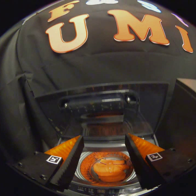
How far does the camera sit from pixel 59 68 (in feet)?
1.869

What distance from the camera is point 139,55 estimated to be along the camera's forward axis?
1.445 ft

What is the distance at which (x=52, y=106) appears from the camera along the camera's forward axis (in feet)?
0.761

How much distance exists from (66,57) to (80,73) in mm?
172

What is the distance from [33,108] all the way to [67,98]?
635 mm

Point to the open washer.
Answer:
(106, 188)

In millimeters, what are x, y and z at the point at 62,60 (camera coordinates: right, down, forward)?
(-250, -297, 531)

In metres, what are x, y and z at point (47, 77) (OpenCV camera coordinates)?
(-0.411, -0.188, 0.622)

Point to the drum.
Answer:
(87, 169)

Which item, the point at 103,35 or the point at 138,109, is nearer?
the point at 138,109

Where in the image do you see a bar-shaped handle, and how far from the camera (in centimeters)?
[98,102], 19.4 centimeters

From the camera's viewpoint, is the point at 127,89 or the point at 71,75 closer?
the point at 127,89

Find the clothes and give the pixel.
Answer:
(109,170)

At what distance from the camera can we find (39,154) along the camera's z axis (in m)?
0.062

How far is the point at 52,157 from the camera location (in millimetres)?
63

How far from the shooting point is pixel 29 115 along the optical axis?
0.561 m

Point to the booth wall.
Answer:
(8, 89)

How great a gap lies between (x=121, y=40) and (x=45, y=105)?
52.7cm

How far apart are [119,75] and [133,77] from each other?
93 millimetres

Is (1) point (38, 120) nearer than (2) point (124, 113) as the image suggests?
No

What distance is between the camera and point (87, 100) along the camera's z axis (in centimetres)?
20.0

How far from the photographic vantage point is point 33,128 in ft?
1.860
